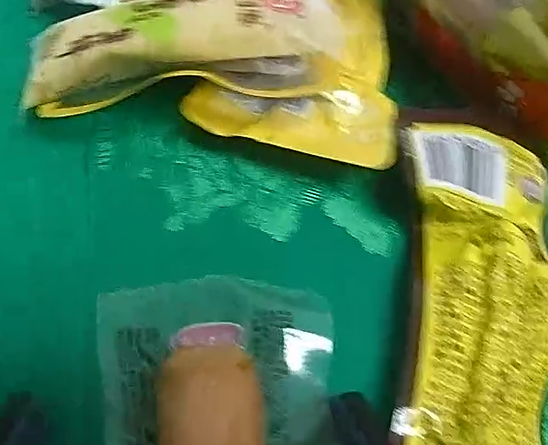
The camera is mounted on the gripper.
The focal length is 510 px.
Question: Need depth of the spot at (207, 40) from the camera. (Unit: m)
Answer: about 0.146 meters

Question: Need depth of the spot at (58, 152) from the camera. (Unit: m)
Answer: about 0.161 meters

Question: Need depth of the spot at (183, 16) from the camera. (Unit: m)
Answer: about 0.148 meters

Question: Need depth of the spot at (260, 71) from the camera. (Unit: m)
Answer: about 0.152 meters

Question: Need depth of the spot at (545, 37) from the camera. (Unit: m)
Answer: about 0.154 meters

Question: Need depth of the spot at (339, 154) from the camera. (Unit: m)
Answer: about 0.154 meters

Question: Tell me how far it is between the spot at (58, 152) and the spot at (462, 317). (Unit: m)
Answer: about 0.139 meters

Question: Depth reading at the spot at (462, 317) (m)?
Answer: about 0.136 meters

